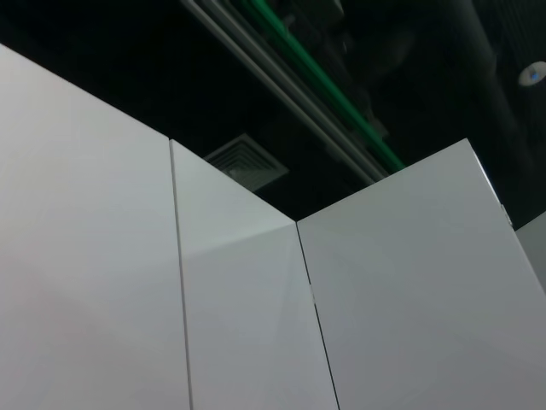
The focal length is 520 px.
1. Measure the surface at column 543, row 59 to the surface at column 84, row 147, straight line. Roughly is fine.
4617mm
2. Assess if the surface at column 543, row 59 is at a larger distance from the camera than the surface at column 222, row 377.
yep
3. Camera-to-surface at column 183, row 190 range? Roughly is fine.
862mm
